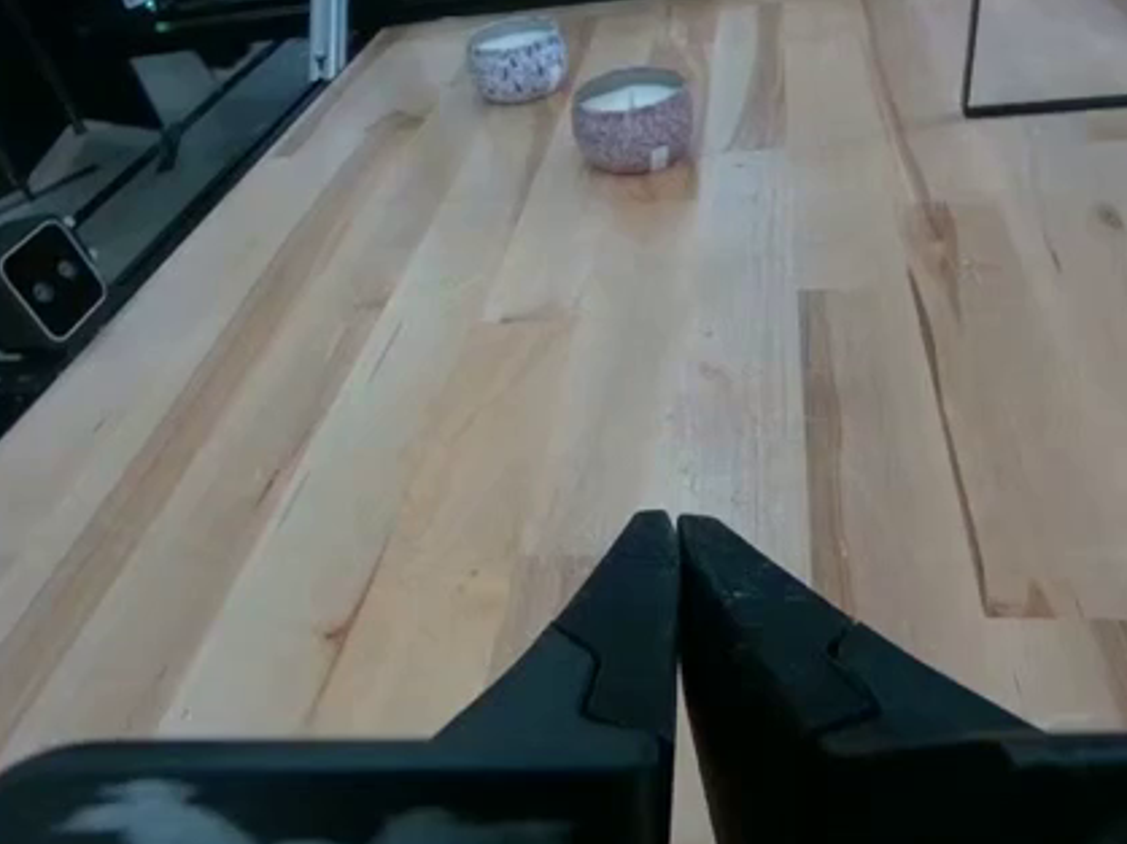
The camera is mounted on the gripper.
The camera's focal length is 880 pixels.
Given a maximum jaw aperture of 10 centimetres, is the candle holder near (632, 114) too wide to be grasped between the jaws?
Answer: No
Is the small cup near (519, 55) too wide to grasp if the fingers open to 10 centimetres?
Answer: No
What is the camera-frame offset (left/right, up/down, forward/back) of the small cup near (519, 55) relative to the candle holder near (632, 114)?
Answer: 6.5 centimetres left, then 7.1 centimetres up, then 10.2 centimetres forward
